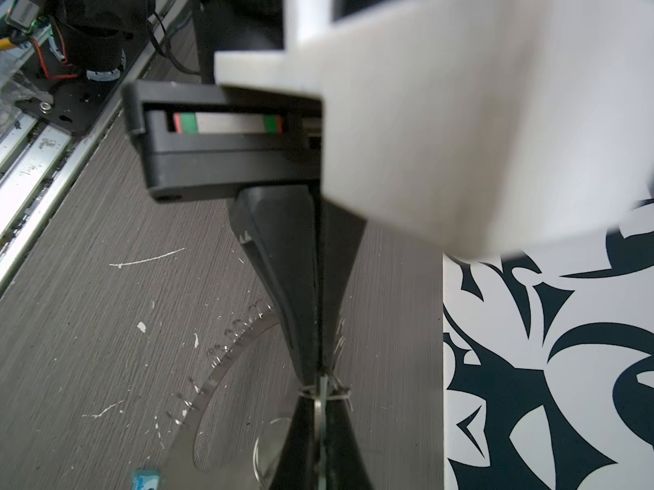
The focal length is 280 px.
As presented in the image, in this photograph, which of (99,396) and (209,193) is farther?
(99,396)

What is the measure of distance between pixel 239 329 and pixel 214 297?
0.052 metres

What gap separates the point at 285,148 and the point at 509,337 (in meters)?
0.660

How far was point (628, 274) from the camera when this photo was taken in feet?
1.575

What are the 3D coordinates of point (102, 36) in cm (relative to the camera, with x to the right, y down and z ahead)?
(-23.7, -20.7, 28.6)

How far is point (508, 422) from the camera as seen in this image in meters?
0.526

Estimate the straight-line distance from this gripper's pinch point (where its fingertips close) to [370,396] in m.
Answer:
0.435

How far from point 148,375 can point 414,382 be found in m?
0.465

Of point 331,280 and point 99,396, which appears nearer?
point 331,280

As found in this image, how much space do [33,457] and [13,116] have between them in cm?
31.0

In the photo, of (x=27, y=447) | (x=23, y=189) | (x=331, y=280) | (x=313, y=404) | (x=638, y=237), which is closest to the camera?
(x=313, y=404)

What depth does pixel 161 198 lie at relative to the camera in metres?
0.083

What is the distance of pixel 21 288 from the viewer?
252 millimetres

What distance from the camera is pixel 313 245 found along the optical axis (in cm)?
9.7

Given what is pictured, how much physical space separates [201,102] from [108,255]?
0.303 meters

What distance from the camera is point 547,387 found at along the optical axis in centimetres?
50.5

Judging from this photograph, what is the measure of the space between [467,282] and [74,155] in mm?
762

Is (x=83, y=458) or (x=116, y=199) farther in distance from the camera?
(x=116, y=199)

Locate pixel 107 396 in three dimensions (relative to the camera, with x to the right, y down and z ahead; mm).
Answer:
(-222, 144, 270)

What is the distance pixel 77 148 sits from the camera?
306 millimetres

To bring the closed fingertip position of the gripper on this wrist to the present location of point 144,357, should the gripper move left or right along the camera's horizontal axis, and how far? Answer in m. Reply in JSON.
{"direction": "left", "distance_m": 0.197}

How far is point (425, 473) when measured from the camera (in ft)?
1.679

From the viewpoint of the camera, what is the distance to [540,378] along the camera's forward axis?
1.700 feet

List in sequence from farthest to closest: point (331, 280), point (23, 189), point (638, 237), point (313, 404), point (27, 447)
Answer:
point (638, 237), point (23, 189), point (27, 447), point (331, 280), point (313, 404)

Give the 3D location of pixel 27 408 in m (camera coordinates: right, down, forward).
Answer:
(-0.267, 0.137, 0.236)

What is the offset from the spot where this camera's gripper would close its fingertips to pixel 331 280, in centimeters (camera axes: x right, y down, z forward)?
(0.5, -3.9, 0.9)

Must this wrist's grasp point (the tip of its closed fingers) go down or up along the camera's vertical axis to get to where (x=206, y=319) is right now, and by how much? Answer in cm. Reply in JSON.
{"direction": "down", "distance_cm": 3.7}
